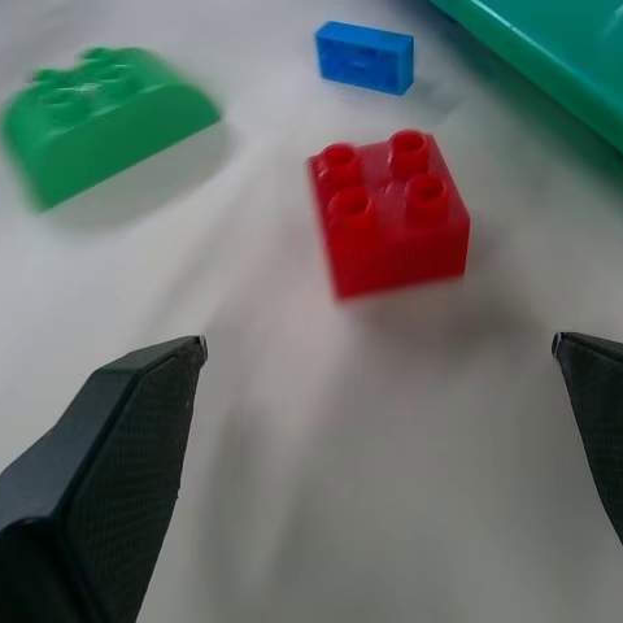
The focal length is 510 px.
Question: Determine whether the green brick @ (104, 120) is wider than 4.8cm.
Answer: no

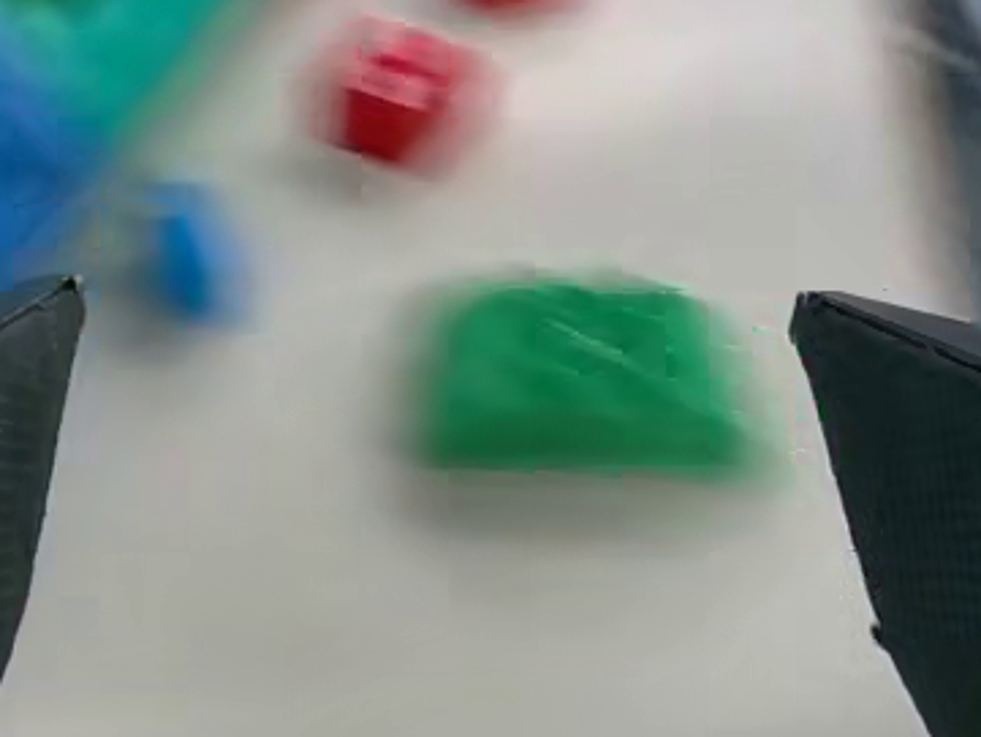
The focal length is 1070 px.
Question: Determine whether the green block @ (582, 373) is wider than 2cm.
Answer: yes

